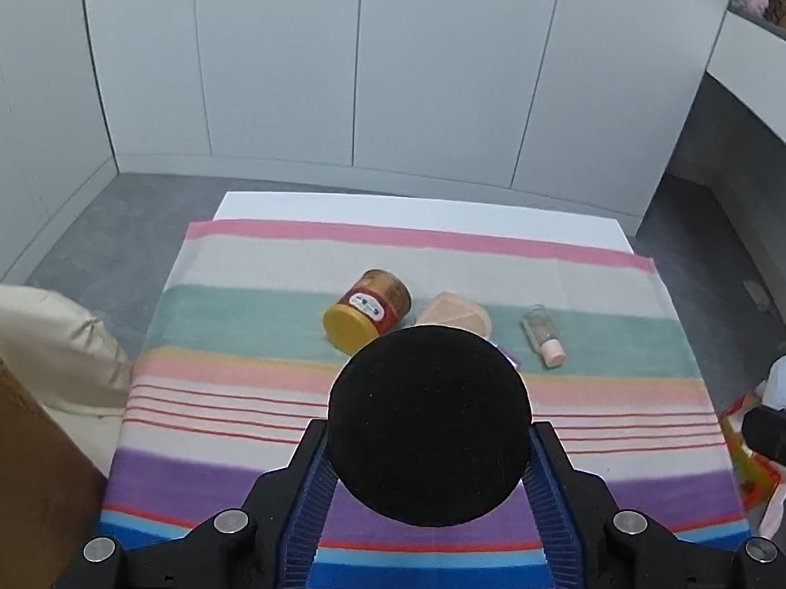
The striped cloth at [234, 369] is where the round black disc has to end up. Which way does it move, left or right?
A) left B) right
A

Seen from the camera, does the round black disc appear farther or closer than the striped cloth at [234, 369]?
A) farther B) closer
B

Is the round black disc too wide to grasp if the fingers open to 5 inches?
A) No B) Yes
A

